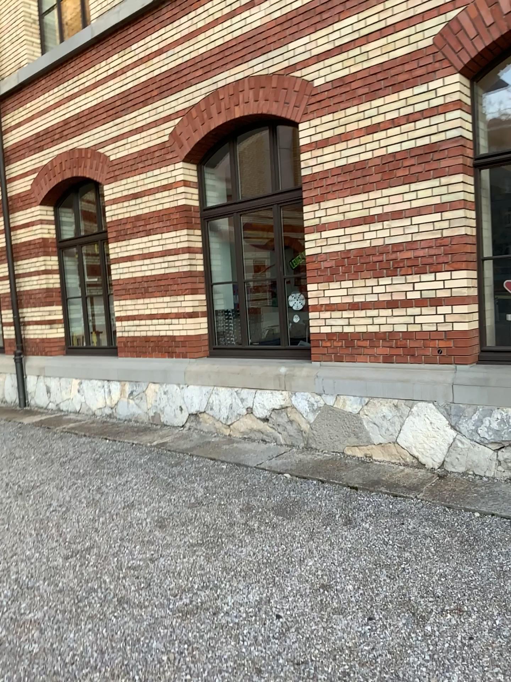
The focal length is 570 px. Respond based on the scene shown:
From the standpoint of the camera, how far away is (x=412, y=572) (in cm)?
314

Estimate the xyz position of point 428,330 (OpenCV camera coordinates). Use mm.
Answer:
(1479, -27, 4809)

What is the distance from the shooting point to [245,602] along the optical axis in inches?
117

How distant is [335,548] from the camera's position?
3508 millimetres

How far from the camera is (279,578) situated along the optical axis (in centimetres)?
319

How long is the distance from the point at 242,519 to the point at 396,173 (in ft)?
10.4

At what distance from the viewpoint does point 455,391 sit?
4660mm

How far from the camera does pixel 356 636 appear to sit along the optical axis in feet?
8.56

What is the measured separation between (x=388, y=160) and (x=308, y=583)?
3.57 metres

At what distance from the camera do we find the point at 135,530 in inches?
159

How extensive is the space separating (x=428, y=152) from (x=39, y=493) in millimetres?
4446

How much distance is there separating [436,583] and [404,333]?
238cm

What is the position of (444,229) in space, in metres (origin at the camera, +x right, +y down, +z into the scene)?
(1.58, -0.87, 4.70)

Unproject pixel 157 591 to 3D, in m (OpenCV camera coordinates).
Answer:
(-0.54, 1.44, 3.17)

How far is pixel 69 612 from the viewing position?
3020 mm

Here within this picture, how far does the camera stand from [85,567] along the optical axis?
3.54 m

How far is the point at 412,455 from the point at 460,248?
1.80 metres
